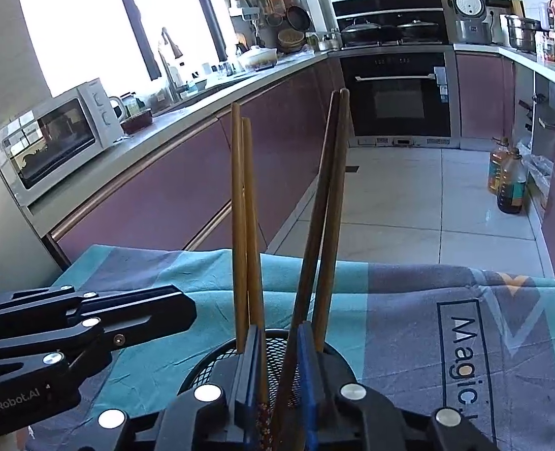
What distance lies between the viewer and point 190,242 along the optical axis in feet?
3.273

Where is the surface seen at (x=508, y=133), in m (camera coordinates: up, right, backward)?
(0.686, 1.582, -1.655)

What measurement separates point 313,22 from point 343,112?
2783 mm

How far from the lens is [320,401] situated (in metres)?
0.063

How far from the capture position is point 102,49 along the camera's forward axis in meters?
1.249

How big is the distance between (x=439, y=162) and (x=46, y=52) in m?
2.342

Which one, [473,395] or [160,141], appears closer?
[473,395]

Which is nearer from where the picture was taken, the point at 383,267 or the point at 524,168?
the point at 383,267

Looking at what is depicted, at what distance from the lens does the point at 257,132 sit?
1325mm

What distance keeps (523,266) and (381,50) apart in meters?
1.622

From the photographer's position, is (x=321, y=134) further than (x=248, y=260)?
Yes

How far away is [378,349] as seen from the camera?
225 mm

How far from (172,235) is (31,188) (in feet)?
1.557

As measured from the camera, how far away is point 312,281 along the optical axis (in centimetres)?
13.7

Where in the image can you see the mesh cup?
(205, 373)

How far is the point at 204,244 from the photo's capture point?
1051mm

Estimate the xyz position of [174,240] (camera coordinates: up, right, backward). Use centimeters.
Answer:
(-4.4, -31.9, -93.1)

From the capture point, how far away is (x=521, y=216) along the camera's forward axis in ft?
4.150
